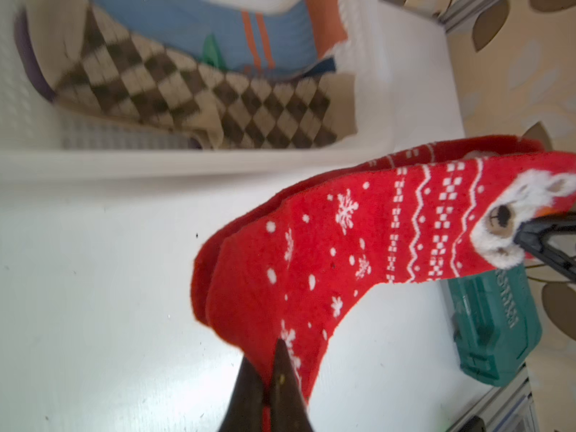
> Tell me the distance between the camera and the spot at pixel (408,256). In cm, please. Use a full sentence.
The range from the camera to the spot at pixel (408,256) is 18.7 centimeters.
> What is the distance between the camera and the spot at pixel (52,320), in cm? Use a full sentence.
The distance from the camera to the spot at pixel (52,320) is 17.7 centimeters.
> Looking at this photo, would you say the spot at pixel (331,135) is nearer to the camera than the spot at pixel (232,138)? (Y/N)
N.
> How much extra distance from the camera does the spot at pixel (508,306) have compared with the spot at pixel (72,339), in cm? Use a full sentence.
Measured from the camera, the spot at pixel (508,306) sits behind the spot at pixel (72,339) by 26.1 centimeters.
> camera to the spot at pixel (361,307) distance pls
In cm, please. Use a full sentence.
The spot at pixel (361,307) lies at roughly 34.9 centimeters from the camera.
